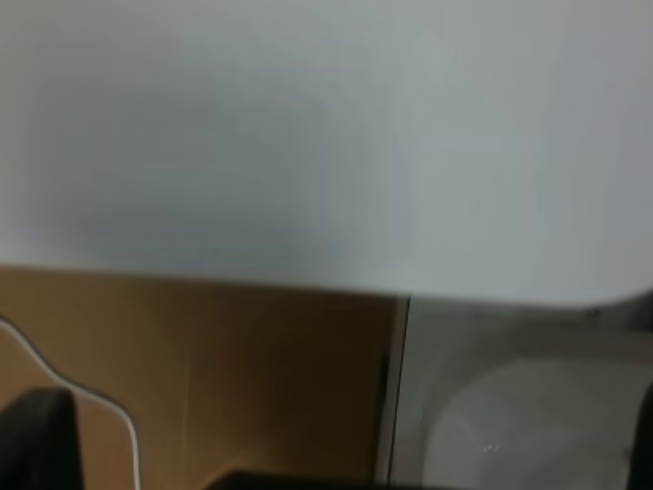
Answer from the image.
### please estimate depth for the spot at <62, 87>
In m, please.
~0.294 m

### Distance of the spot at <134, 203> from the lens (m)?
~0.307 m

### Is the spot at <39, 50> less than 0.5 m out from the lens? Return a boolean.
True

